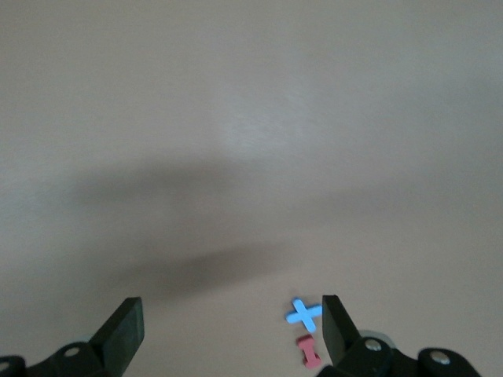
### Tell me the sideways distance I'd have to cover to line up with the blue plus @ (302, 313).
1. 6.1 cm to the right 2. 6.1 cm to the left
1.

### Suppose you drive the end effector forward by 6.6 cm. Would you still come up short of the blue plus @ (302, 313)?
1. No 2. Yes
2.

